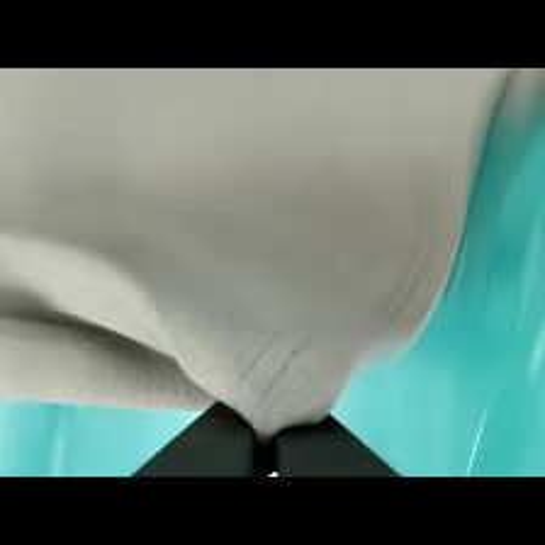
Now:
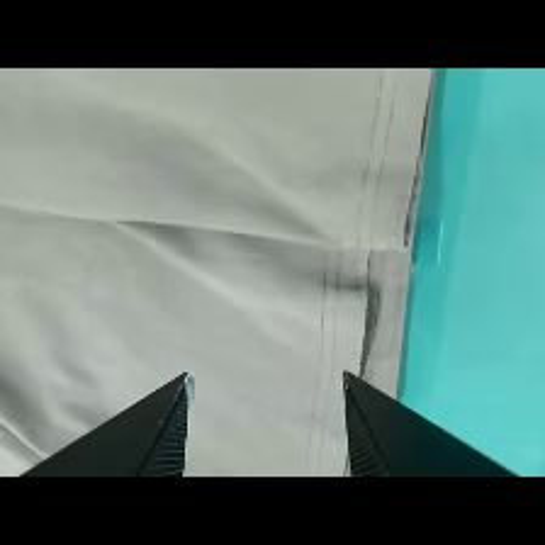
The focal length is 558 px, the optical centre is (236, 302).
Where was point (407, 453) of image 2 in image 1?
on the gripper
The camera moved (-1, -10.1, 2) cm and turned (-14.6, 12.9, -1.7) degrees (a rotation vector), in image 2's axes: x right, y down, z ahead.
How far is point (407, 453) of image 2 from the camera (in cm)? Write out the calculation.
Match in image 1: it moves with the camera, so can't triangulate
Estimated depth ~ 11.3 cm
